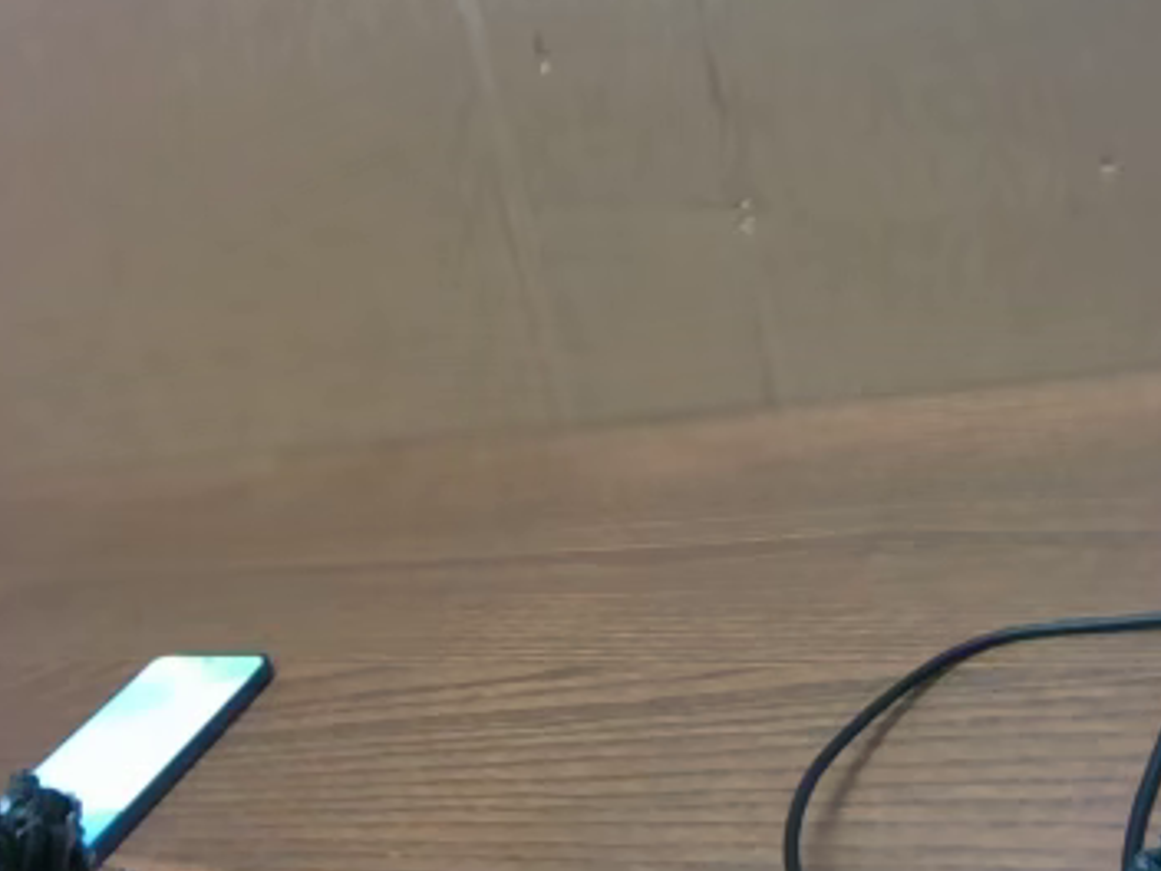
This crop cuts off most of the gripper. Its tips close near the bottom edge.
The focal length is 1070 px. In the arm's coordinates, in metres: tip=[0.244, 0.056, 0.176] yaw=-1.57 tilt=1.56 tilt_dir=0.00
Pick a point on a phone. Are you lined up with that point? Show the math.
Phone: at (163, 720)
Spot straight below the gripper: below the picture
Offset right in the picture: about -0.264 m
Offset up in the picture: about 0.311 m
Picture right, in the arm's axes = (cos(yaw), sin(yaw)) = (cos(-1.57), sin(-1.57)) = (0.001, -1.000)
Picture up, in the arm's axes = (-sin(yaw), cos(yaw)) = (1.000, 0.001)
Move = offset right * picture right + offset up * picture up = -0.264 * (0.001, -1.000) + 0.311 * (1.000, 0.001) = (0.311, 0.264) m
Goal = tip + move = (0.244, 0.056) + (0.311, 0.264) = (0.555, 0.320) m
Length of the move = sqrt(0.311^2 + 0.264^2) = 0.408 m
Lined up (within 0.02 m)? 0.408 >= 0.02, so no
